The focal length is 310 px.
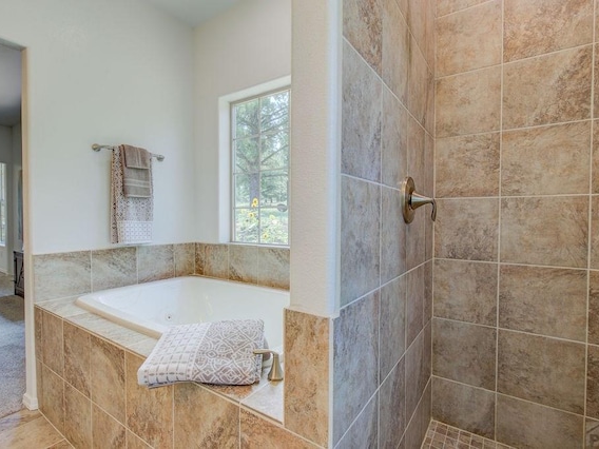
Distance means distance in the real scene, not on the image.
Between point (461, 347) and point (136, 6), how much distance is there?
3.20 m

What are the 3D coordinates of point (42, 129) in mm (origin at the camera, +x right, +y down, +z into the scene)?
(-1563, -580, 1822)

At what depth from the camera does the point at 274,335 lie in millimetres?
2060

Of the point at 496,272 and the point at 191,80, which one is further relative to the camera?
the point at 191,80

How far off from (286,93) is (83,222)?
67.3 inches

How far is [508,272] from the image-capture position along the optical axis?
1532 millimetres

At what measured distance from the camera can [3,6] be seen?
5.44 ft

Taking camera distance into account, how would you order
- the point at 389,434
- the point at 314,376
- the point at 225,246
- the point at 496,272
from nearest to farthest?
the point at 314,376 < the point at 389,434 < the point at 496,272 < the point at 225,246

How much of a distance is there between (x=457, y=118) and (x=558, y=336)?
114 centimetres

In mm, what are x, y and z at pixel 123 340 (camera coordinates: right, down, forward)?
(-743, 492, 1277)

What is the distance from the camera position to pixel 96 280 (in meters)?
2.07

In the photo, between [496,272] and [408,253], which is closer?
[408,253]

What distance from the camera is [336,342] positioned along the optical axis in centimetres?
69

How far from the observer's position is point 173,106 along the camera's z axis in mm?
2590

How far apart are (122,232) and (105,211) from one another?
0.20 metres

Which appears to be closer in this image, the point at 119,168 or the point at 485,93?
the point at 485,93

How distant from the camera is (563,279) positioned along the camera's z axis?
1.42 m

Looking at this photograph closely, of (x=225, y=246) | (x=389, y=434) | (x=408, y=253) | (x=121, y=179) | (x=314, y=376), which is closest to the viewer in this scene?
(x=314, y=376)

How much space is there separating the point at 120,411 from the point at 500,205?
1942 mm

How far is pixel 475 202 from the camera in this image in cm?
161

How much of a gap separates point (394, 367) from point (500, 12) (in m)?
1.71

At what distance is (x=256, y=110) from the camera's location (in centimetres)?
254

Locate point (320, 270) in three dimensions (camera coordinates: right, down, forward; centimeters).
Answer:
(4, 10, 67)
